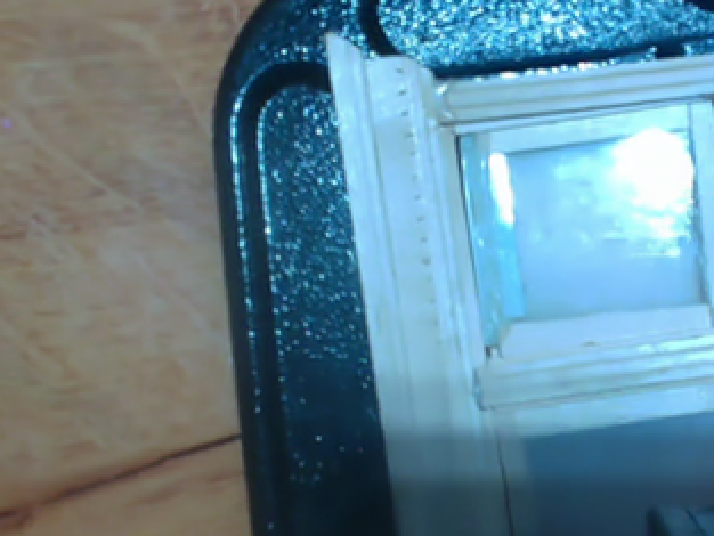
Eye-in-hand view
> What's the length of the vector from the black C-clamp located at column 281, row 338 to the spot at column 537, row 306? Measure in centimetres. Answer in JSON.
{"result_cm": 5.9}
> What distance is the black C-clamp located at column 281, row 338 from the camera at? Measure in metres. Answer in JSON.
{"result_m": 0.243}
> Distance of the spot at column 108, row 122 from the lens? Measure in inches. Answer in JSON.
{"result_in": 10.4}
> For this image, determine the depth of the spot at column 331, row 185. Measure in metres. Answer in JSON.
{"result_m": 0.243}
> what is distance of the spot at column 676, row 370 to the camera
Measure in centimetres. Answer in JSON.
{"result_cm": 22.3}
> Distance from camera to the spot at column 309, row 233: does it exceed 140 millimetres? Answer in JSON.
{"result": true}
